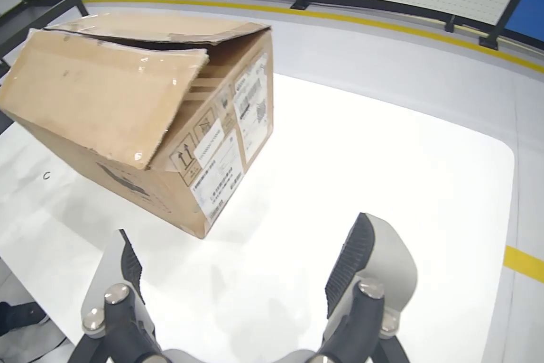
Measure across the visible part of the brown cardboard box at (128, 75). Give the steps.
Real size ≈ 33.3 cm
Edges: (47, 31), (260, 147)
Size in the image = √((260 - 47)² + (147 - 31)²) = 243 px
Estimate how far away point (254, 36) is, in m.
0.264
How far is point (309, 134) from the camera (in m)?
0.395
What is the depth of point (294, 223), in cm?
32.8
